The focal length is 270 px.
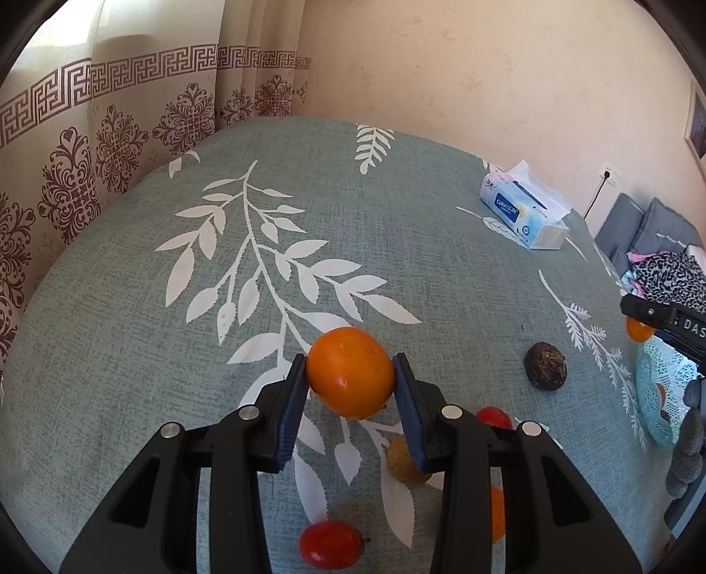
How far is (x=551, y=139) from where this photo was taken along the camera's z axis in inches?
31.85

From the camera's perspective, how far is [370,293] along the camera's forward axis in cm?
19.6

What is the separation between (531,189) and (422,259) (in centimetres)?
24.4

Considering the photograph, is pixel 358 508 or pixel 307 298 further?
pixel 307 298

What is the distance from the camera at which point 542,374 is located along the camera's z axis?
0.155 m

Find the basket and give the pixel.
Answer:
(653,398)

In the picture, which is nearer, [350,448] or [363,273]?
[350,448]

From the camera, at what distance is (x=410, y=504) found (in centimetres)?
10.5

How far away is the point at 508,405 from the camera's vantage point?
15.2cm

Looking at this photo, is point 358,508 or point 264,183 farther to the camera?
point 264,183

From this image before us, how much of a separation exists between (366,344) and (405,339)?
0.074m

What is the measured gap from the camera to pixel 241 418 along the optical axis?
0.069 meters

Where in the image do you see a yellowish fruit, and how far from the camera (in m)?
(402, 459), 0.106 m

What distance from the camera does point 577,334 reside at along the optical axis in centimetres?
20.8

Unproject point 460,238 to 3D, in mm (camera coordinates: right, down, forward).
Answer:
(116, -56, 267)

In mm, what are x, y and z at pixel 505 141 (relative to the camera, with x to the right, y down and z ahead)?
(651, -630, 878)

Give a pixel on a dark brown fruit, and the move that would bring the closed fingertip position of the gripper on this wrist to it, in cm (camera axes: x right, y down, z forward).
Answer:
[545,365], offset (14.3, 2.0, 2.5)

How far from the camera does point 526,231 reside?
288 mm

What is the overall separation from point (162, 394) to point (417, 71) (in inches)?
44.51

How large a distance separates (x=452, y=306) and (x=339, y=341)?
130mm
